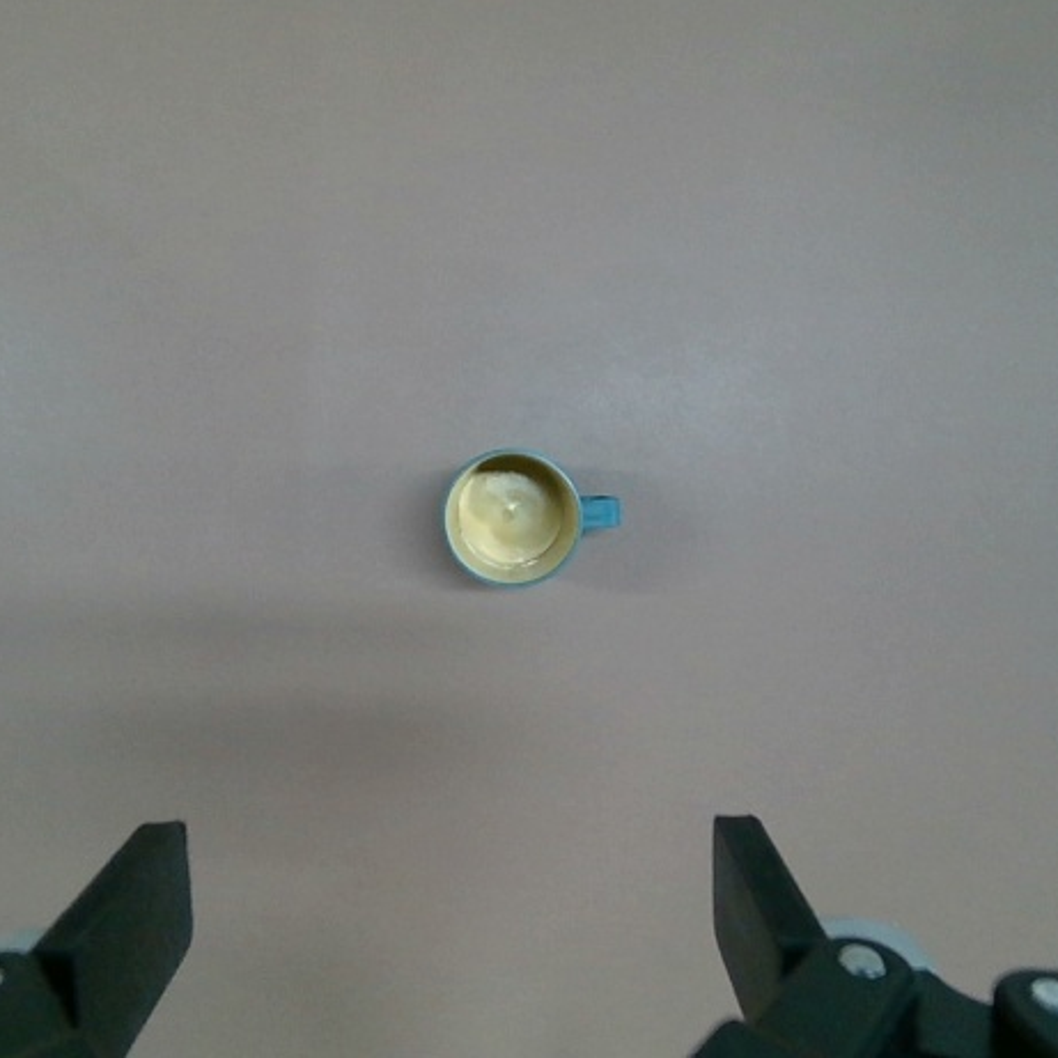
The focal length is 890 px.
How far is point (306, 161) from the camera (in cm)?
61.0
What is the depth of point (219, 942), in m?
0.625
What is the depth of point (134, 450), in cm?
61.5
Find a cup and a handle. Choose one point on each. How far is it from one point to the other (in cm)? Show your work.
Cup: pixel (517, 517), depth ≈ 61.3 cm
Handle: pixel (600, 508), depth ≈ 59.6 cm
Offset in the image plane ≈ 5.6 cm
Depth offset = 61.3 − 59.6 = 1.7 cm
Total distance = √(offset in the image plane² + depth offset²) = √(5.6² + 1.7²) = 5.9 cm
